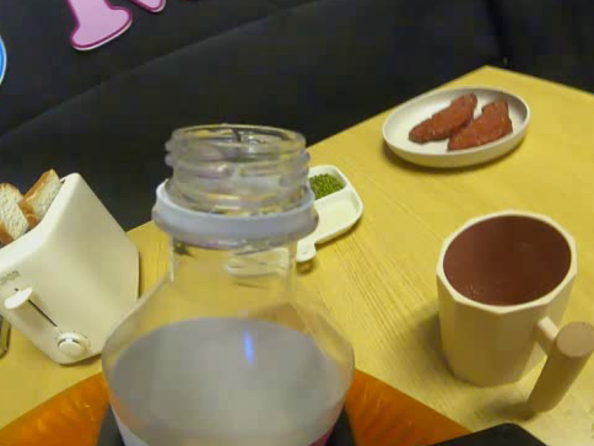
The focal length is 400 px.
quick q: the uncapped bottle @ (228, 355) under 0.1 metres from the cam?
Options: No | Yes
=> Yes
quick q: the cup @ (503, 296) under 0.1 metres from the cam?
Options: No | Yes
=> No
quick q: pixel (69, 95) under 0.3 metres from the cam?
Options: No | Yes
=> No
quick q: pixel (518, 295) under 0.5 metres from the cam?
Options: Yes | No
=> Yes
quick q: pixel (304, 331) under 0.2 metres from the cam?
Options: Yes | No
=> Yes
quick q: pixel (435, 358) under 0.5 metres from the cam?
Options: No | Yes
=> Yes
